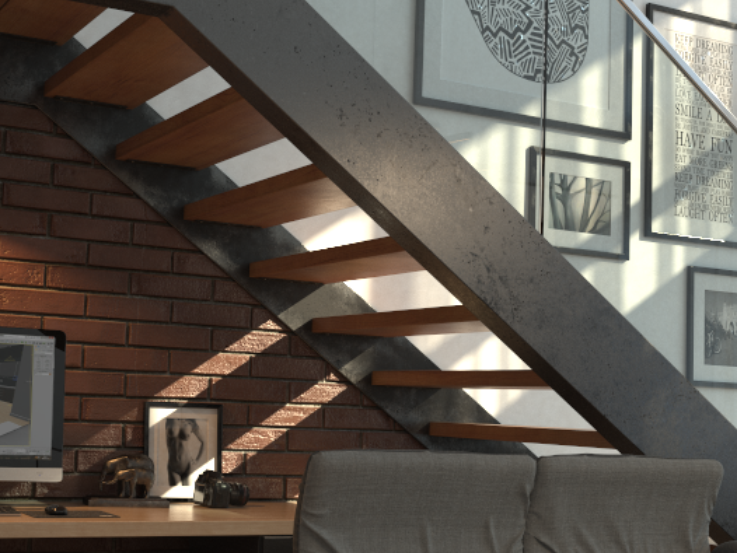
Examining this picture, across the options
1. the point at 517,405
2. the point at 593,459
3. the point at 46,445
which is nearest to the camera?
the point at 593,459

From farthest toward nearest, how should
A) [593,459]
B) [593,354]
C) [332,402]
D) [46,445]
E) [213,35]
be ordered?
1. [332,402]
2. [46,445]
3. [593,354]
4. [593,459]
5. [213,35]

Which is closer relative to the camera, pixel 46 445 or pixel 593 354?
pixel 593 354

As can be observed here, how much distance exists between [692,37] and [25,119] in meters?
2.93

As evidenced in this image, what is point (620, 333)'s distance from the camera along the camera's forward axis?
3.52m

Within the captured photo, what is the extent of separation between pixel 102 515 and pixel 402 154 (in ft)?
4.34

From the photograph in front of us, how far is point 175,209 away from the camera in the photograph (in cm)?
414

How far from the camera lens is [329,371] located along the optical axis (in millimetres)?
4411

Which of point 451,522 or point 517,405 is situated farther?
point 517,405

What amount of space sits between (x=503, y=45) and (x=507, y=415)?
1788 mm

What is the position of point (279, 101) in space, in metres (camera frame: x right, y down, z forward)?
(-0.22, -0.43, 3.02)

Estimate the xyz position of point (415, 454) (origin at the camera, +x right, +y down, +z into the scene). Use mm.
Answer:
(111, 425, 2980)

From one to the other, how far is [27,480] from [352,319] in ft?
3.84

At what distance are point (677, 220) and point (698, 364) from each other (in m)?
0.43

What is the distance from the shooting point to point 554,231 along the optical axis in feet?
11.4

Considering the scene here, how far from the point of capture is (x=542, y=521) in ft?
10.5

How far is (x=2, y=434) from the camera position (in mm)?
3626

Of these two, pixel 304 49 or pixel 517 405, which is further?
pixel 517 405

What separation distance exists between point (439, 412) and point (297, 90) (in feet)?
6.20

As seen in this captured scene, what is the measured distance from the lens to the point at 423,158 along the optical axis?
3.22 m

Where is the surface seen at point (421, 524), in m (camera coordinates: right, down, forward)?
(0.13, 0.60, 3.02)

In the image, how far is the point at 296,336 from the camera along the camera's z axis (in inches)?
171

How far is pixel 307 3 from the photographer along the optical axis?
308 cm
